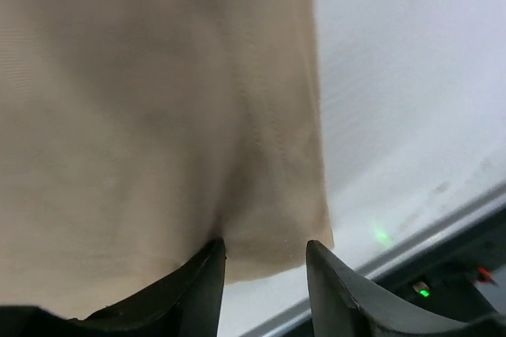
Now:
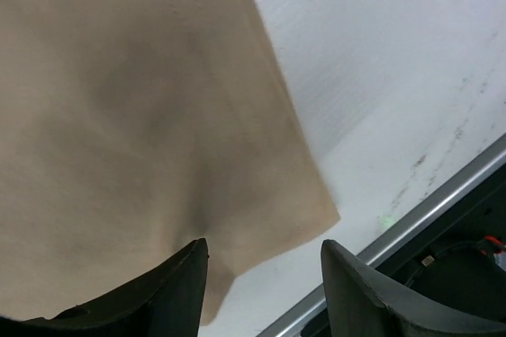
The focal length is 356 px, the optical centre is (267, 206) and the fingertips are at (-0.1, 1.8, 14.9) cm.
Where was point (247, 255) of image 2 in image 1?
[235, 268]
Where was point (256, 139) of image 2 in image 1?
[269, 149]
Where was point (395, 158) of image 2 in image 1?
[417, 182]
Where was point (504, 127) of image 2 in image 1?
out of view
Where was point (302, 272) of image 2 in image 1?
[288, 288]
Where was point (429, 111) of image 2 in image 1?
[466, 138]
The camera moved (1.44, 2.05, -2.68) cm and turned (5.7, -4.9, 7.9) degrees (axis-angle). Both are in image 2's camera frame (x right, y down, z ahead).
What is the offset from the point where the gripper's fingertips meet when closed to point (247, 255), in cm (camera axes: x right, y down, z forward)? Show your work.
In image 1: (235, 268)
Lens distortion: small
With the camera's turn undone = (235, 268) rotated by (-5.7, 4.9, -7.9) degrees = (277, 307)
Shift in y = 307 - 255 = 52 px
Pixels from centre = 307 - 206 = 101 px
Depth = (focal length * move down - pixels from centre * move ahead) / shift = (356 * 2.05 - 101 * (-2.68)) / 52 = (729.8 - (-270.68)) / 52 = 1000.48 / 52 = 19.2 cm
Right of the camera = (x - centre x) * depth / focal length = (247 - 267) * 19.2 / 356 = -1.1 cm
Down from the camera = (y - centre y) * depth / focal length = (255 - 206) * 19.2 / 356 = 2.6 cm
Offset = (right, down, depth) - fingertips = (-1.1, 2.6, 19.2) - (-0.1, 1.8, 14.9) = (-1.0, 0.8, 4.3) cm
Between the fingers? no
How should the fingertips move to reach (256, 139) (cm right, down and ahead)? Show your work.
In image 1: (269, 149)
Lens distortion: small
With the camera's turn undone = (269, 149) rotated by (-5.7, 4.9, -7.9) degrees = (294, 183)
Shift in y = 183 - 139 = 44 px
Pixels from centre = 183 - 206 = -23 px
Depth = (focal length * move down - pixels from centre * move ahead) / shift = (356 * 2.05 - (-23) * (-2.68)) / 44 = (729.8 - 61.64) / 44 = 668.16 / 44 = 15.2 cm
Right of the camera = (x - centre x) * depth / focal length = (256 - 267) * 15.2 / 356 = -0.5 cm
Down from the camera = (y - centre y) * depth / focal length = (139 - 206) * 15.2 / 356 = -2.9 cm
Offset = (right, down, depth) - fingertips = (-0.5, -2.9, 15.2) - (-0.1, 1.8, 14.9) = (-0.4, -4.7, 0.3) cm
Between the fingers? no
